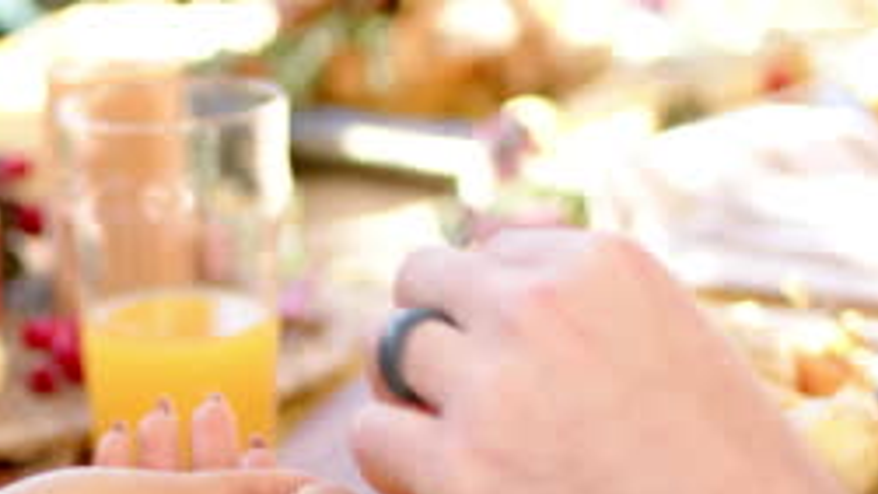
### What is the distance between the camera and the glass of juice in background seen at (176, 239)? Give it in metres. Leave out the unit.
1.049

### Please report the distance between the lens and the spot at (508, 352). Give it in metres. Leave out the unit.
0.720

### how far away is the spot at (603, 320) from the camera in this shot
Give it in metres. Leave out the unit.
0.713

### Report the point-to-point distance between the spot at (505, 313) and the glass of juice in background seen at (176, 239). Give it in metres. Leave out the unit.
0.337

